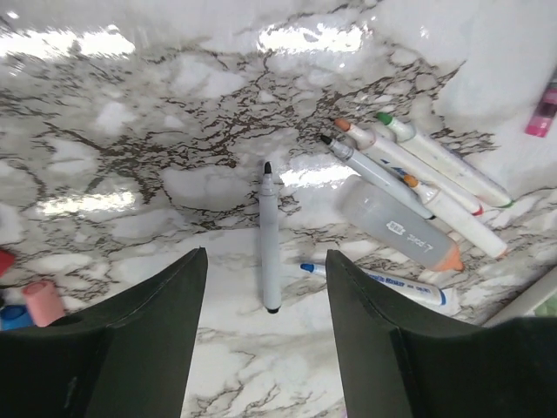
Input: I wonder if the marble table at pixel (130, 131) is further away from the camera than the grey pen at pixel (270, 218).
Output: No.
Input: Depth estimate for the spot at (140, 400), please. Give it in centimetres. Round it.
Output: 8
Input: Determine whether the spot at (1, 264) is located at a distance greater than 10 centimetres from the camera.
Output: Yes.
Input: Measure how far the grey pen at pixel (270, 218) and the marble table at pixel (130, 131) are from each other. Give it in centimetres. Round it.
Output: 8
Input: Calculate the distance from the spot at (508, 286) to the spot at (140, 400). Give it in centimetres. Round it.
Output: 27
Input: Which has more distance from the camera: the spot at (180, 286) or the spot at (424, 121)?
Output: spot at (424, 121)
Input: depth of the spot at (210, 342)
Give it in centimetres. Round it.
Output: 20
